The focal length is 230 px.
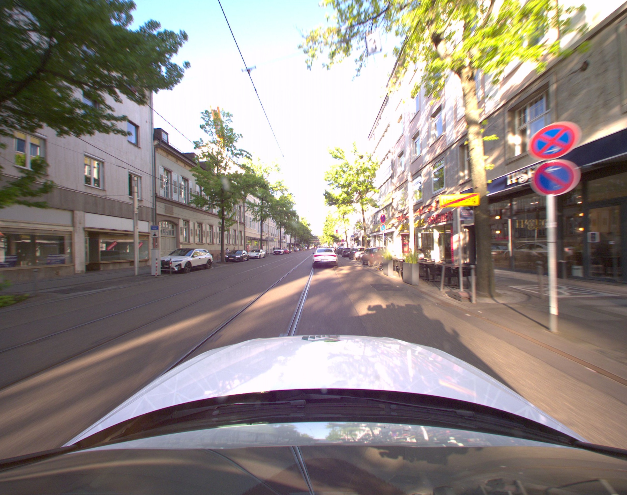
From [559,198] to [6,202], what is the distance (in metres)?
18.7

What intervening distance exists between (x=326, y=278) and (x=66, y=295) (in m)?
9.63

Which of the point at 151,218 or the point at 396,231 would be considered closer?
the point at 151,218

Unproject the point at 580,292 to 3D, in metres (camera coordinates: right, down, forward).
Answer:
(7.15, 1.24, 6.39)

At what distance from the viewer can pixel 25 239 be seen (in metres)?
14.1

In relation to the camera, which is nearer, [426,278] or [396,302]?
[396,302]

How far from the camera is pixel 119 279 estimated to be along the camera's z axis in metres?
12.2

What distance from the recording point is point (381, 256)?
15.2 meters

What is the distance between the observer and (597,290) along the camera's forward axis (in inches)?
261

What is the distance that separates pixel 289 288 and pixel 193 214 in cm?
2315

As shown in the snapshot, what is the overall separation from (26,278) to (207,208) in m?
19.7

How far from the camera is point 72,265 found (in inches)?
540

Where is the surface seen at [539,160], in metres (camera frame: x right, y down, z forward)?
(3.91, -1.50, 4.15)

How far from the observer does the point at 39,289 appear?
29.0 ft

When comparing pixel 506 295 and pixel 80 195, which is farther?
pixel 80 195

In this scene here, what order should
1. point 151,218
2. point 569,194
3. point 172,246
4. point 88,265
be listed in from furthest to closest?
point 172,246, point 151,218, point 88,265, point 569,194

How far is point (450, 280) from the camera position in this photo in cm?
974

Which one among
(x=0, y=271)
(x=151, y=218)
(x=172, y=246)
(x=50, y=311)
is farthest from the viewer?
(x=172, y=246)

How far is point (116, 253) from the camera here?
20225mm

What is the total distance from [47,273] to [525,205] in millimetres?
24581

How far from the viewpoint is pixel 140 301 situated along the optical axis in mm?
6940

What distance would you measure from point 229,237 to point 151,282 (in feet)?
90.0

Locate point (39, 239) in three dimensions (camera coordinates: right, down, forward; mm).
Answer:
(-16670, -374, 14040)
